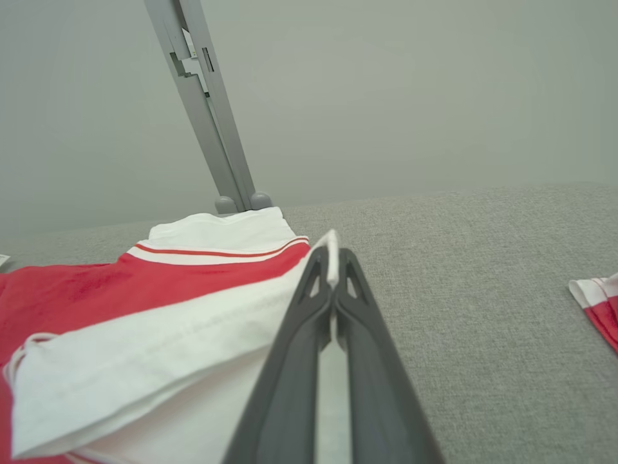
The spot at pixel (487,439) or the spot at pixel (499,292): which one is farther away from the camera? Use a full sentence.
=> For the spot at pixel (487,439) versus the spot at pixel (499,292), the deeper object is the spot at pixel (499,292).
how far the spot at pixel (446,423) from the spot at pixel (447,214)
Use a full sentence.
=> The real-world distance between the spot at pixel (446,423) and the spot at pixel (447,214) is approximately 0.185 m.
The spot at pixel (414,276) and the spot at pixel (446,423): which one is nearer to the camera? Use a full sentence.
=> Of the spot at pixel (414,276) and the spot at pixel (446,423), the shallower in depth is the spot at pixel (446,423).
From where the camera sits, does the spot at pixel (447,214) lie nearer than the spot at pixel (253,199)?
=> yes
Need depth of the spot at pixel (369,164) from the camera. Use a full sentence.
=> The range from the camera to the spot at pixel (369,164) is 0.595 m.
